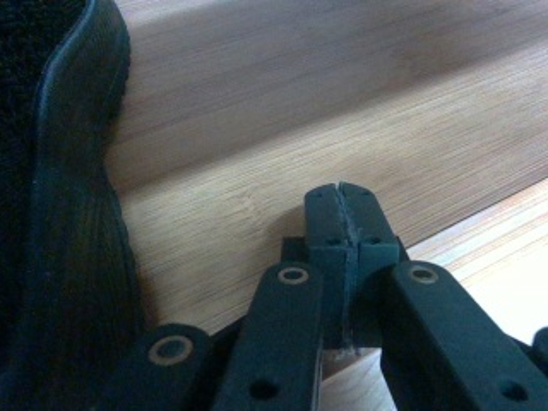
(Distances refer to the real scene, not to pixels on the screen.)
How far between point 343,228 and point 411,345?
0.03 meters

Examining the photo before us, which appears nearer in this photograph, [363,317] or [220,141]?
[363,317]

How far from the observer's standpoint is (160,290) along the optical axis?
0.363ft

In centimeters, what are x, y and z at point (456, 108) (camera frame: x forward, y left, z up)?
(14.3, -7.3, 3.9)

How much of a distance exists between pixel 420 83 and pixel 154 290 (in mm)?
129

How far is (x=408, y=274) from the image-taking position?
70mm

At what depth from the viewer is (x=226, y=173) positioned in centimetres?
13.2

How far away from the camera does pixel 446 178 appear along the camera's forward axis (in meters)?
0.13

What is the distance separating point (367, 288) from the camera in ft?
0.26

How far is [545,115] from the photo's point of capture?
13.8 cm

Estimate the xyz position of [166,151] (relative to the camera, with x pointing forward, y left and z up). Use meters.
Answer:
(0.139, 0.039, 0.020)

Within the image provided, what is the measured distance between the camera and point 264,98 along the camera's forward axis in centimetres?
15.1

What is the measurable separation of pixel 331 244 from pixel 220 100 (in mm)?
96

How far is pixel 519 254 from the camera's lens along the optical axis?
0.362ft

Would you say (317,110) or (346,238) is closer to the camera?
(346,238)

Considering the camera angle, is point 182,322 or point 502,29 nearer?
point 182,322

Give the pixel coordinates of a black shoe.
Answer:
[23,213]

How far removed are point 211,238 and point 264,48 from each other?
9.5cm
